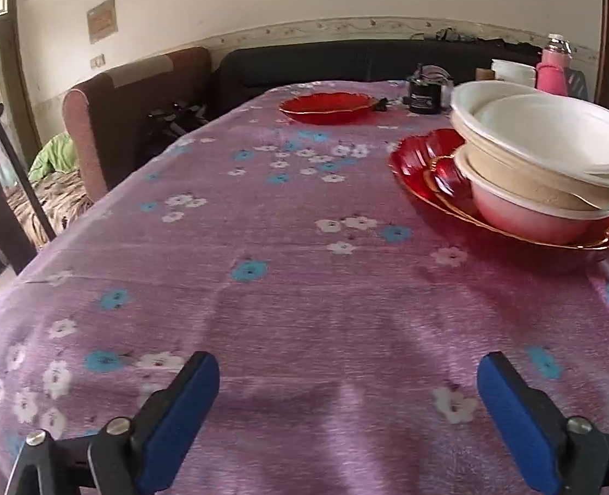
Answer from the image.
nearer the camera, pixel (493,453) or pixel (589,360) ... Pixel (493,453)
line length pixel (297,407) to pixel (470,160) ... 0.186 m
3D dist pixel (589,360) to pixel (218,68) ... 2.001 m
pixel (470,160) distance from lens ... 0.202 m
